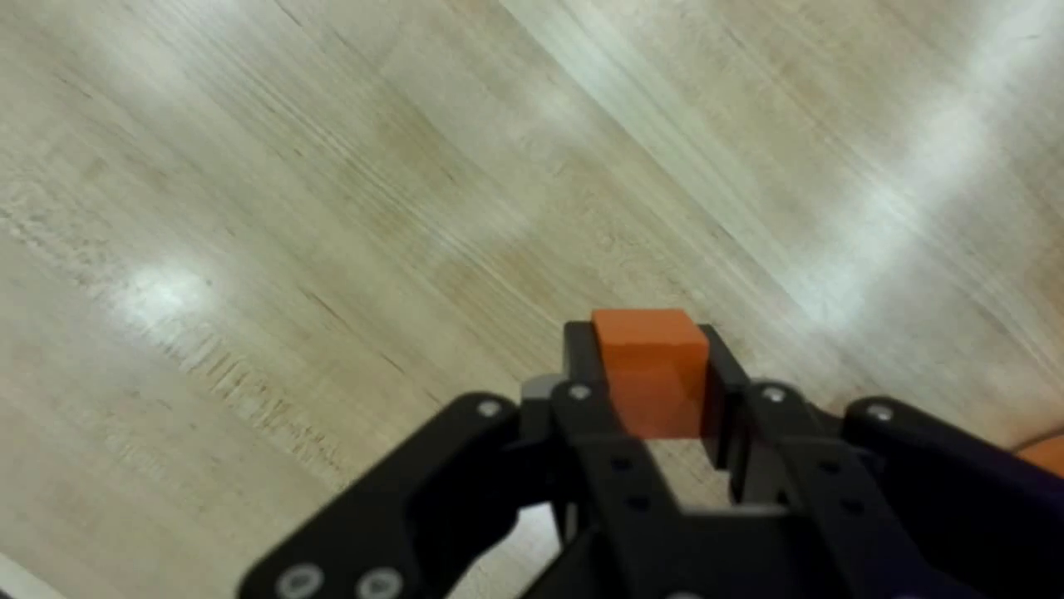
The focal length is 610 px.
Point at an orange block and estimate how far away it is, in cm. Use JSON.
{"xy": [652, 339], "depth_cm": 15.3}
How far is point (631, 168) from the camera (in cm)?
26.2
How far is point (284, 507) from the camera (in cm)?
29.0
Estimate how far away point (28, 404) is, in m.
0.277
